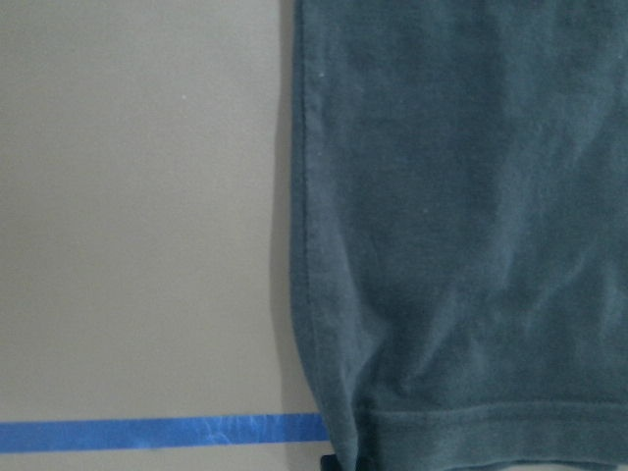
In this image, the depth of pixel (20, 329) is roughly 13.7 centimeters.
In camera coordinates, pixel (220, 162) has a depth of 14.5 centimeters.
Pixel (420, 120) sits 15.9 centimeters from the camera.
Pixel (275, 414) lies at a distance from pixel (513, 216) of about 11.0 centimeters.
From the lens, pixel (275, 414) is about 15.5 centimeters away.
